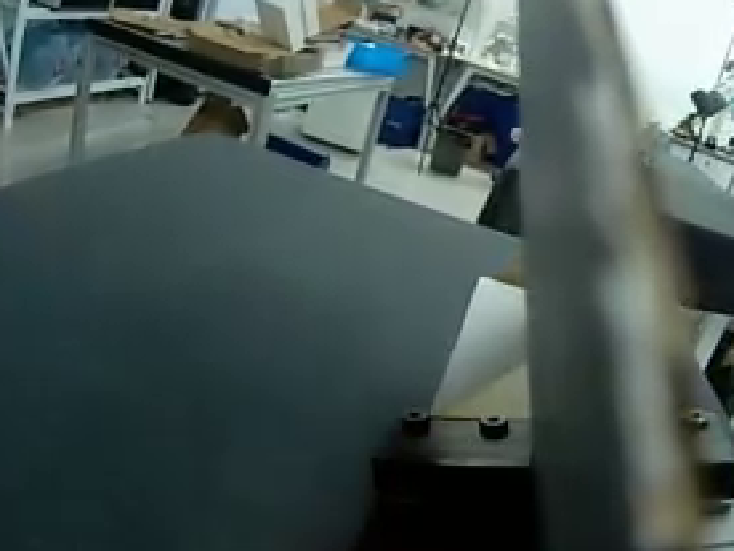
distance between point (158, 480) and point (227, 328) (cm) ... 15.4
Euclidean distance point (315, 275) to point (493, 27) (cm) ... 424.2
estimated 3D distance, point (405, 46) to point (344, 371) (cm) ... 399.9
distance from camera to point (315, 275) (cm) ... 51.2
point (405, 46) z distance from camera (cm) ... 397.6
